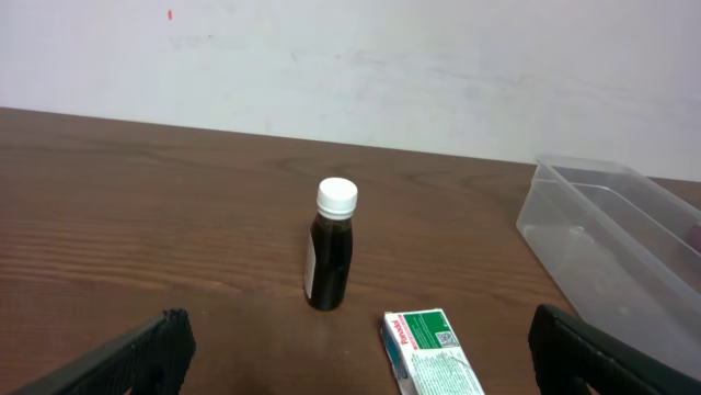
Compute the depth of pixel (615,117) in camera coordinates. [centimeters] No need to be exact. 63 cm
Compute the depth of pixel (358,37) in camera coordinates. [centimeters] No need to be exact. 54 cm
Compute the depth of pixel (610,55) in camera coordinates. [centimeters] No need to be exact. 57 cm
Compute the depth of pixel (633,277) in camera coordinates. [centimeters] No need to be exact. 29 cm
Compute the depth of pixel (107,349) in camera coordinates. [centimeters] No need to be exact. 7 cm
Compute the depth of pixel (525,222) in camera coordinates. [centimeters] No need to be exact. 45 cm
